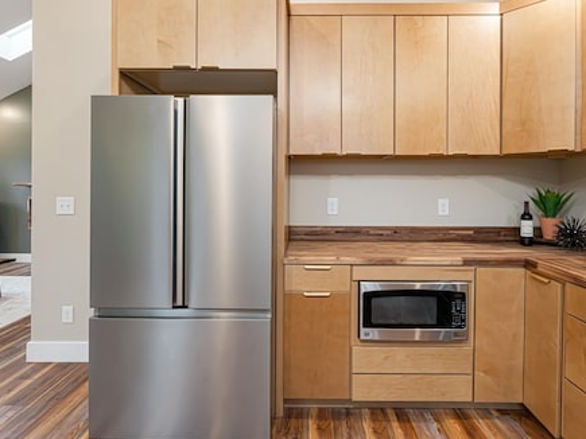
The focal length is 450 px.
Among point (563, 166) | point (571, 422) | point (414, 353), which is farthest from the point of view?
point (563, 166)

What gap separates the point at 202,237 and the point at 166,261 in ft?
0.70

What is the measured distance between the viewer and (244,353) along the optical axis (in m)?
2.25

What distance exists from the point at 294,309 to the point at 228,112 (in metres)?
1.12

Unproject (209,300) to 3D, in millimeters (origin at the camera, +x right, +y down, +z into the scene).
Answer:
(-410, 401, 2257)

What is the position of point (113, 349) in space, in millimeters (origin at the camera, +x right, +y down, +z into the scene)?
(-884, 641, 2279)

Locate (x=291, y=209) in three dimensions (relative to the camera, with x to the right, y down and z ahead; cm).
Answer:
(-1, -7, 317)

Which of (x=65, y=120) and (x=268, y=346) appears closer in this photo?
(x=268, y=346)

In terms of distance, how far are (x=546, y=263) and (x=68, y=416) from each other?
106 inches

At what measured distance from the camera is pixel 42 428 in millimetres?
2438

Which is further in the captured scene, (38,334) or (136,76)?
(38,334)

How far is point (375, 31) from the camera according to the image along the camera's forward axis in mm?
2784

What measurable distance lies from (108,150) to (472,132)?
83.0 inches

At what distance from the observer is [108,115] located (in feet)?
7.33

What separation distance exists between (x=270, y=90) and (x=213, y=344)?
5.39ft

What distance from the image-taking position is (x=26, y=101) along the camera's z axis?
828cm

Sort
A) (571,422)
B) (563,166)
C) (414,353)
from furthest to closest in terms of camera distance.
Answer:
(563,166), (414,353), (571,422)

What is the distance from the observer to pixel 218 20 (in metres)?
2.48

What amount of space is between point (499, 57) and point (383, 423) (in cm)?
228

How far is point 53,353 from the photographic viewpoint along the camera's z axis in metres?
3.32

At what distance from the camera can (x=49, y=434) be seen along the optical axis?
2.38 metres

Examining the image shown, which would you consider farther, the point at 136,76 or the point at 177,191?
the point at 136,76

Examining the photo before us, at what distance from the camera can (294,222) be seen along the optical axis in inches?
125
